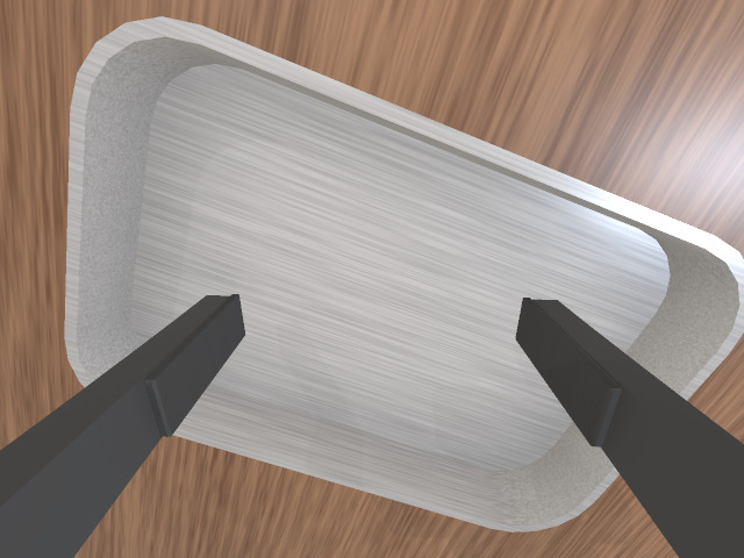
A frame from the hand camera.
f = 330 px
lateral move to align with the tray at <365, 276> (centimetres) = 0.5 to the left
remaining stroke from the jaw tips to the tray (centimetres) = 2.3
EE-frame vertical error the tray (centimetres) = 0.4 up
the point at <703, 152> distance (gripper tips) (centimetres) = 11.3
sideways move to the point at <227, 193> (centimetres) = 5.1 to the left
